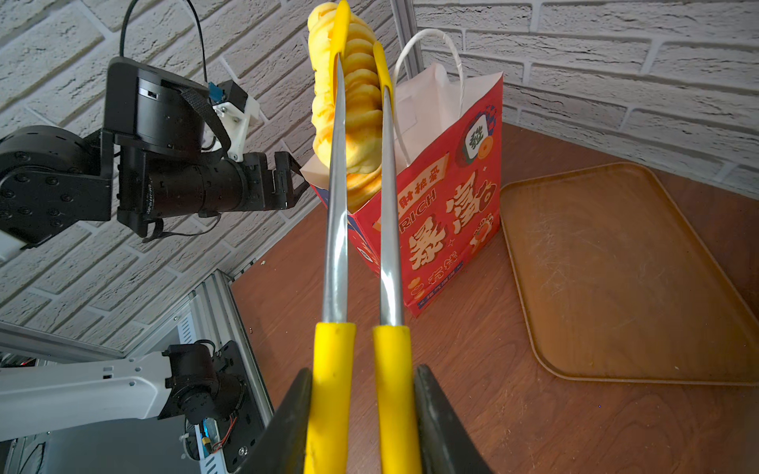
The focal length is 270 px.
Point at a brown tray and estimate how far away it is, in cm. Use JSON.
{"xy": [636, 310], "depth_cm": 33.8}
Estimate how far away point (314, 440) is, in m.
0.06
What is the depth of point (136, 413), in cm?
34.6
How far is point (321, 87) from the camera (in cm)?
13.9
